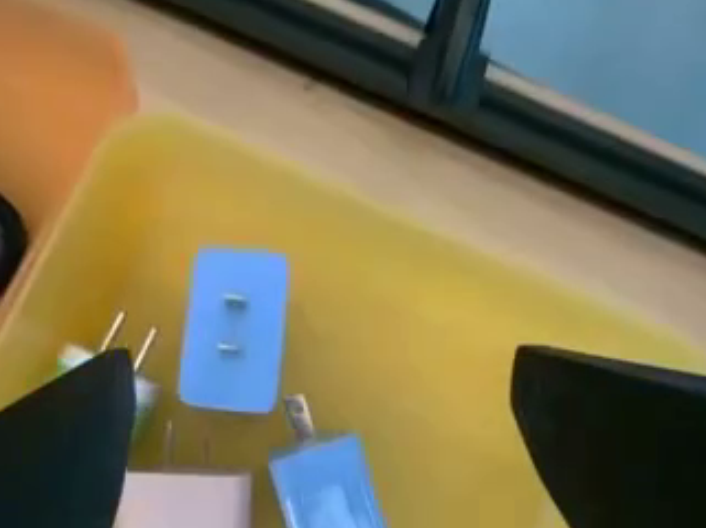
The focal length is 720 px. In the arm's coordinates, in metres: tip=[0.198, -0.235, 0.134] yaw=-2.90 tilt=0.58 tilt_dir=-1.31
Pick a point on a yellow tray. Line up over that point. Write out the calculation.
Yellow tray: pixel (412, 313)
Spot straight below the gripper: (302, 403)
Error right in the picture ~ 0.041 m
Error up in the picture ~ 0.033 m
Picture right, in the arm's axes = (cos(yaw), sin(yaw)) = (cos(-2.90), sin(-2.90)) = (-0.971, -0.239)
Picture up, in the arm's axes = (-sin(yaw), cos(yaw)) = (0.239, -0.971)
Move = error right * picture right + error up * picture up = 0.041 * (-0.971, -0.239) + 0.033 * (0.239, -0.971) = (-0.032, -0.042) m
Target = tip + move = (0.198, -0.235) + (-0.032, -0.042) = (0.166, -0.277) m
Length of the move = sqrt((-0.032)**2 + (-0.042)**2) = 0.053 m
Lined up already (within 0.02 m)? 0.053 >= 0.02, so no
